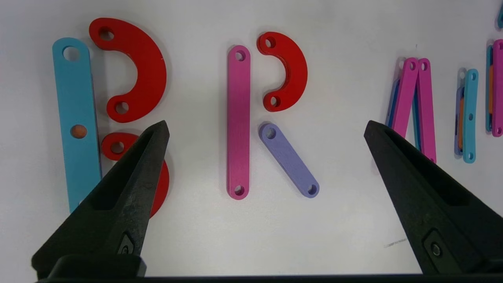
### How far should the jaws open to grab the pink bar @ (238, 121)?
Maybe 1.9 centimeters.

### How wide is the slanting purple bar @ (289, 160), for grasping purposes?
I'd put it at 1.9 centimeters.

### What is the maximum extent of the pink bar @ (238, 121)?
close to 13.0 centimeters

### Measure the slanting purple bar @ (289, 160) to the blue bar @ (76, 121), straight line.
About 16.9 centimeters apart.

